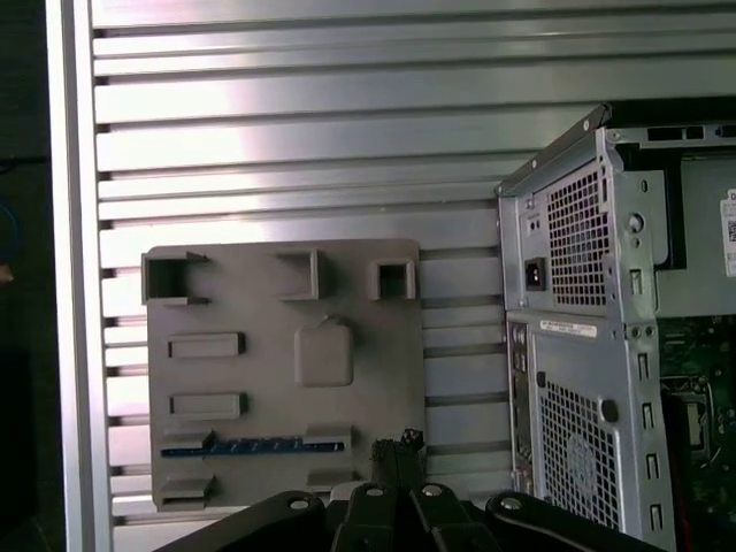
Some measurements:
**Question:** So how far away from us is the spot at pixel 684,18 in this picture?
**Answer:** About 38.5 centimeters from the camera.

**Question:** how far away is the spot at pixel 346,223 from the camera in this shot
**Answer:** Roughly 37.1 centimeters from the viewpoint.

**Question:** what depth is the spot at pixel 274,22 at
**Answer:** I'd say 37.6 centimeters.

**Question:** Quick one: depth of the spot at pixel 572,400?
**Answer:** I'd say 25.4 centimeters.

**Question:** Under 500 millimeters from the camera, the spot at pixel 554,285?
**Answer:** yes

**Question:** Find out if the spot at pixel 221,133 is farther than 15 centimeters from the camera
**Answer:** yes

